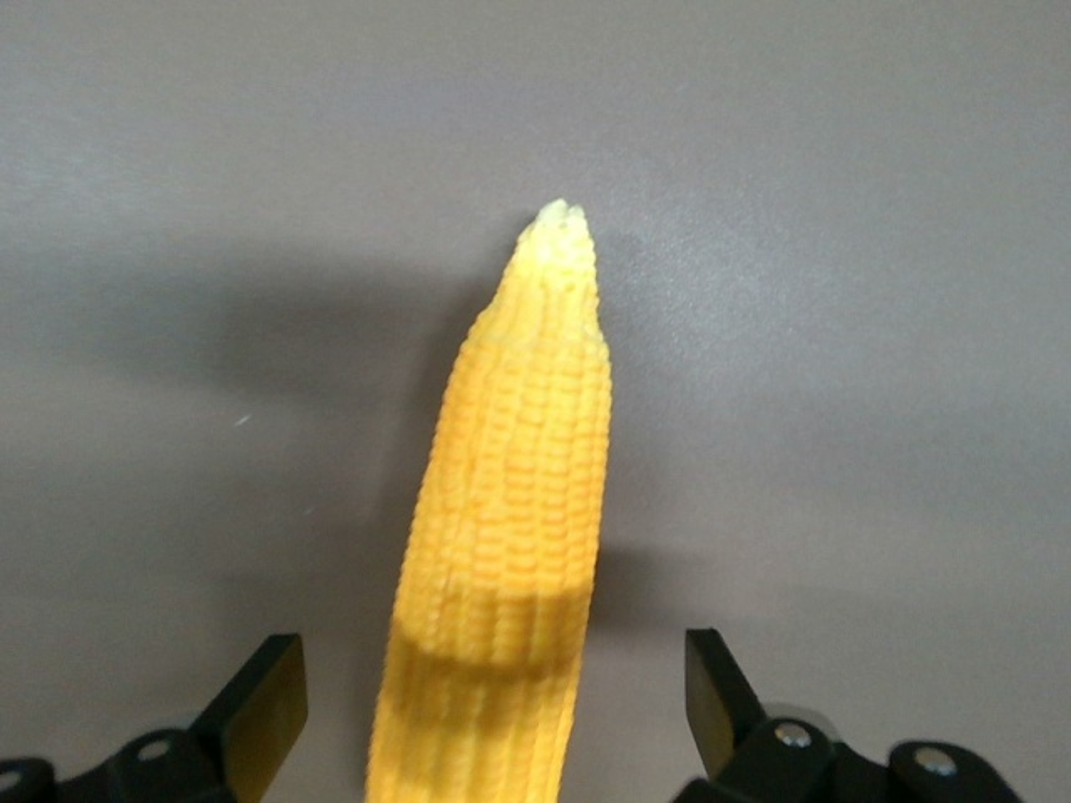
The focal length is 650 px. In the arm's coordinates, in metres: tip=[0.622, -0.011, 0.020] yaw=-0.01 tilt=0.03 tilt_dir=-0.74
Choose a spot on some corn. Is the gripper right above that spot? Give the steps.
Corn: at (489, 623)
Going straight down, the gripper lands at: (496, 639)
Gap right in the picture: about 0.000 m
Gap up in the picture: about 0.017 m
Picture right, in the arm's axes = (cos(yaw), sin(yaw)) = (cos(-0.01), sin(-0.01)) = (1.000, -0.010)
Picture up, in the arm's axes = (-sin(yaw), cos(yaw)) = (0.010, 1.000)
Move = gap right * picture right + gap up * picture up = 0.000 * (1.000, -0.010) + 0.017 * (0.010, 1.000) = (0.000, 0.017) m
Target = tip + move = (0.622, -0.011) + (0.000, 0.017) = (0.622, 0.006) m
Length of the move = sqrt(0.000^2 + 0.017^2) = 0.017 m
Lined up (within 0.02 m)? 0.017 < 0.02, so yes
